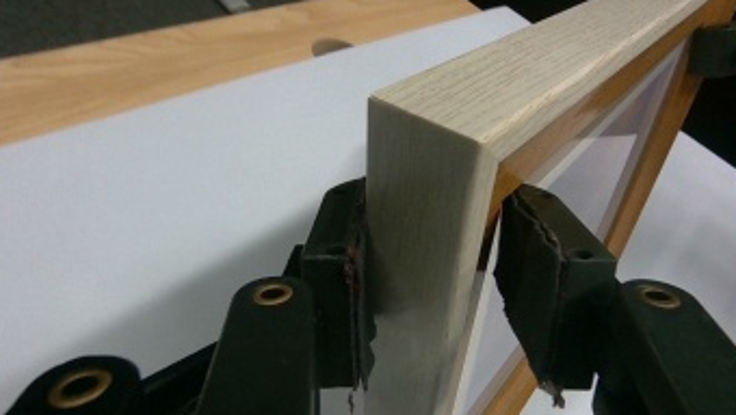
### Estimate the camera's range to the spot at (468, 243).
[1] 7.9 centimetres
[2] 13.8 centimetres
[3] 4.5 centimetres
1

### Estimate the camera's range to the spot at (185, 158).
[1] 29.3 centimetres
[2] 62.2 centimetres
1

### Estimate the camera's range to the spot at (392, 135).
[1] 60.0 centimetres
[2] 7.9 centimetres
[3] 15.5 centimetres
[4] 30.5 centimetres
2

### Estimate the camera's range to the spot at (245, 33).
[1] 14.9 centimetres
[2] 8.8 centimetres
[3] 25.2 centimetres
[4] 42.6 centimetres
4

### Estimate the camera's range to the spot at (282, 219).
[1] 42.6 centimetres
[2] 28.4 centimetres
2

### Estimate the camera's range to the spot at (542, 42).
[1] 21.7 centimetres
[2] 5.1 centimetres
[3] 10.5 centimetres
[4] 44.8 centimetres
3

